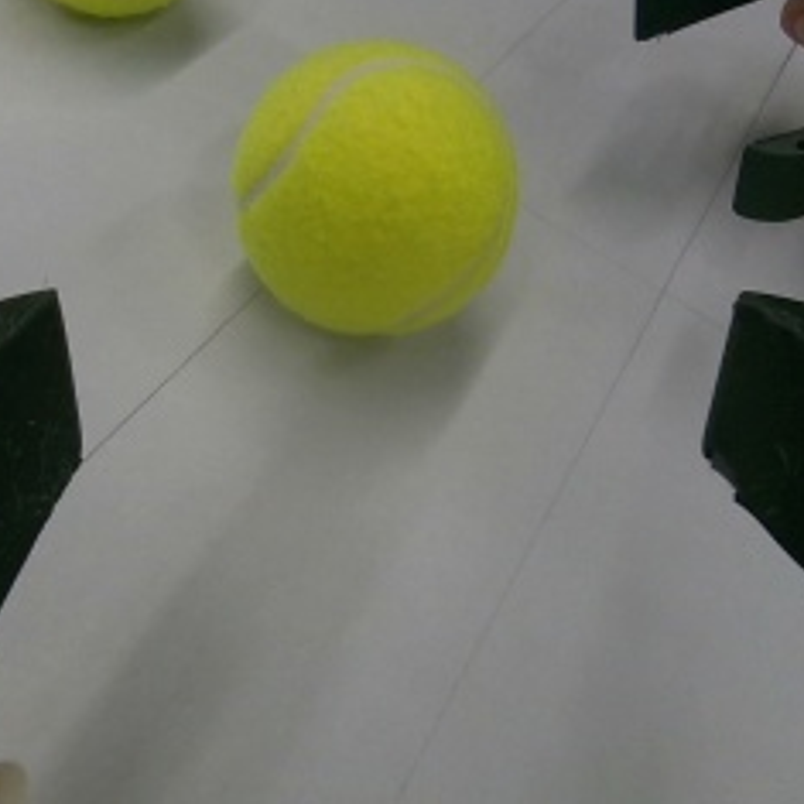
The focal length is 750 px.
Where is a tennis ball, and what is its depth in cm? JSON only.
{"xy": [374, 155], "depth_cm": 14.5}
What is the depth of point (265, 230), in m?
0.16
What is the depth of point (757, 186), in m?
0.18
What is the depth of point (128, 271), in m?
0.19
